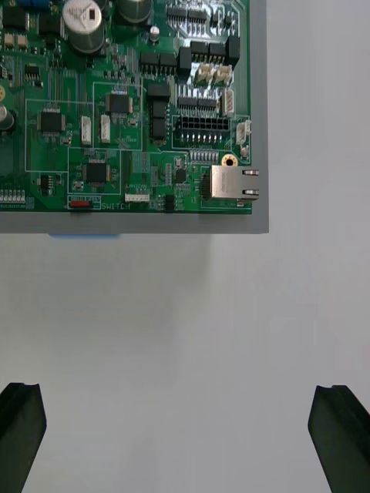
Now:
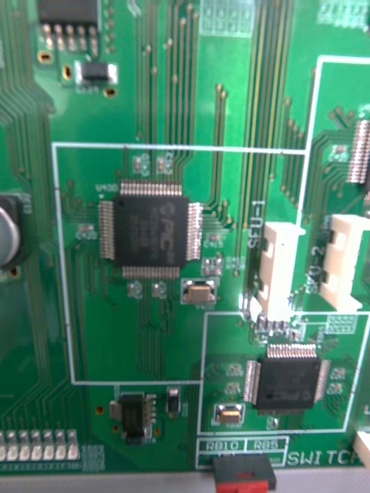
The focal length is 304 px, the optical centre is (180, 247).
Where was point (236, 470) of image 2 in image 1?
[80, 202]
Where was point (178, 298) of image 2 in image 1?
[59, 142]
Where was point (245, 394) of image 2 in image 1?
[83, 177]
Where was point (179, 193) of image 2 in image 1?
[59, 111]
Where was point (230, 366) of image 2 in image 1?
[77, 166]
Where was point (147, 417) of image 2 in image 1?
[50, 184]
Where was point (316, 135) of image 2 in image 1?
[94, 99]
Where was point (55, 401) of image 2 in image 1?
[18, 177]
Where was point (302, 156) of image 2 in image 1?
[92, 104]
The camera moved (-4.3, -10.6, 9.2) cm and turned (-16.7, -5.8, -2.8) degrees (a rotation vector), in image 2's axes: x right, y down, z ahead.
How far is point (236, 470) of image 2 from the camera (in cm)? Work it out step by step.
In image 1: (80, 202)
Lens distortion: too large to triangulate
Depth ≈ 5.1 cm
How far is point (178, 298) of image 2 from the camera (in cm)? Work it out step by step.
In image 1: (59, 142)
Lens distortion: small
With the camera's turn undone = (59, 142) rotated by (16.7, 5.8, 2.8) degrees = (85, 28)
Disparity in y = 28 - 298 = -270 px
Pixels from centre = 28 - 247 = -219 px
Depth = (focal length * move down - pixels from centre * move ahead) / disparity = (304 * (-10.6) - (-219) * 9.2) / (-270) = (-3222.4 - (-2014.8)) / (-270) = -1207.6 / (-270) = 4.5 cm
